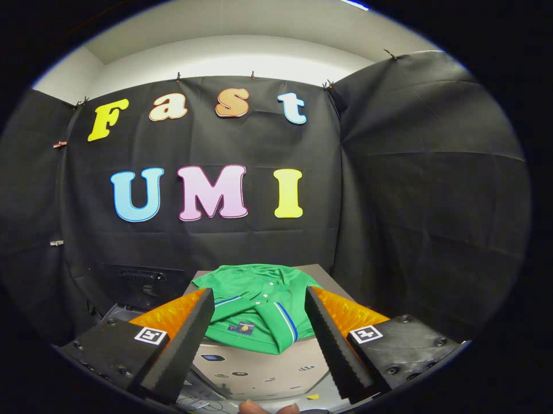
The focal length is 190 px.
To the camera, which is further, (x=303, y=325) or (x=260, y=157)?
(x=260, y=157)

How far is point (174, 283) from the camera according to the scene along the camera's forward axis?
52.1cm

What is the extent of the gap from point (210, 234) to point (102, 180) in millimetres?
760

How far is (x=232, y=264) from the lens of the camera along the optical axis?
954 mm

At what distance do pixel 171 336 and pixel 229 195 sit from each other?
0.933m

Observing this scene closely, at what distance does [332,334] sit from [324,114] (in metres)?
1.403

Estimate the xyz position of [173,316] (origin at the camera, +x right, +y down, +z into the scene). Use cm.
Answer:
(-6.0, 7.4, 8.1)

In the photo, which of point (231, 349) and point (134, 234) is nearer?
point (231, 349)

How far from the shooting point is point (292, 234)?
106.6cm

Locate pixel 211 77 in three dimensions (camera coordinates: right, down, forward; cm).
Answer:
(-40.9, -101.3, 91.8)

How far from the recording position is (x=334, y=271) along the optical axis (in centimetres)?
118.7

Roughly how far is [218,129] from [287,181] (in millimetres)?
528

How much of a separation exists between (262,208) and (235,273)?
547 mm

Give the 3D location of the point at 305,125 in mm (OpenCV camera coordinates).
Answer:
(197, -608, 1117)

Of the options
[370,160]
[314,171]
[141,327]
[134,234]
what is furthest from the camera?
[314,171]

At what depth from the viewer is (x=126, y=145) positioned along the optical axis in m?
0.772

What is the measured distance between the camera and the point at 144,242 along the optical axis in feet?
2.657

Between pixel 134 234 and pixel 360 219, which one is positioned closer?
pixel 134 234

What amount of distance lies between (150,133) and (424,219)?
1482 millimetres

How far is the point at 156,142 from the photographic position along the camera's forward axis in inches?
32.88

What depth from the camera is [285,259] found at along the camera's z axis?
1.049 metres

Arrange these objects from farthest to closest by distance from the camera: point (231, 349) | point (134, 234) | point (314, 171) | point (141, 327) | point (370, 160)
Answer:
1. point (314, 171)
2. point (370, 160)
3. point (134, 234)
4. point (231, 349)
5. point (141, 327)

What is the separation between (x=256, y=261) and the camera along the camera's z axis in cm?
99.5
